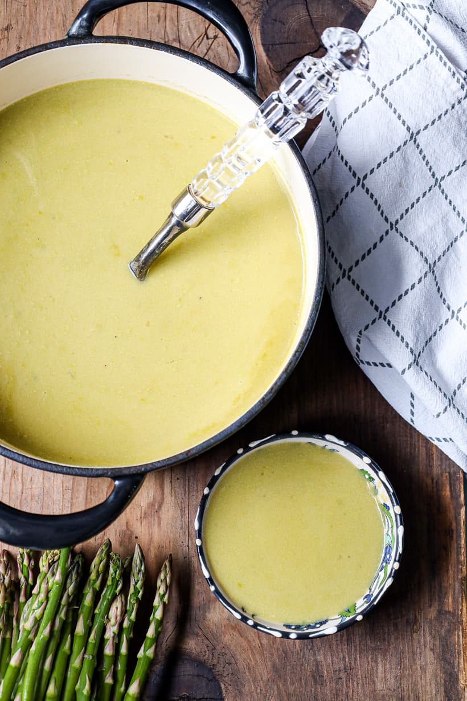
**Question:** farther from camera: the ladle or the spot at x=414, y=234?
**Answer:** spot at x=414, y=234

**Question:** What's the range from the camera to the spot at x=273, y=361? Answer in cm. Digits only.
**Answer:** 61.8

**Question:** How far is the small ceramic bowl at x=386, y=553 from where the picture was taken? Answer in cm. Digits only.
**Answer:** 66.3

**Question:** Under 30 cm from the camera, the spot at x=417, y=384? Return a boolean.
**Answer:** false

